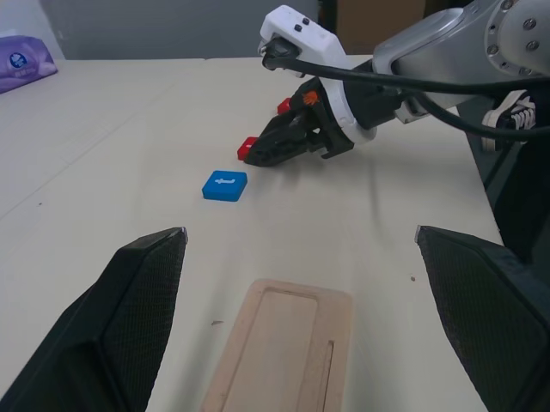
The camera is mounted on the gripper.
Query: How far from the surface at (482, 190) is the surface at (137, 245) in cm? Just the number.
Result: 27.1
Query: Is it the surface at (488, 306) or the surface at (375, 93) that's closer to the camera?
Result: surface at (488, 306)
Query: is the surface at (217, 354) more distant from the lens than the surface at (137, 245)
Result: Yep
